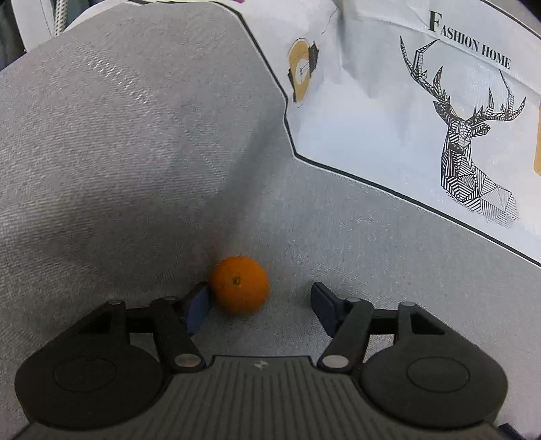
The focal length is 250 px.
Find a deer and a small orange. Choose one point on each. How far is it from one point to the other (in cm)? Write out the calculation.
Deer: at (467, 142), depth ≈ 20.8 cm
Small orange: at (240, 285), depth ≈ 14.5 cm
Difference in the image plane ≈ 28.2 cm
Depth difference = 20.8 - 14.5 = 6.3 cm
Distance = √(difference in the image plane² + depth difference²) = √(28.2² + 6.3²) = 28.9 cm
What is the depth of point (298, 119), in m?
0.211
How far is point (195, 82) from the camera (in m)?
0.109
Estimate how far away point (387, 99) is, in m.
0.246
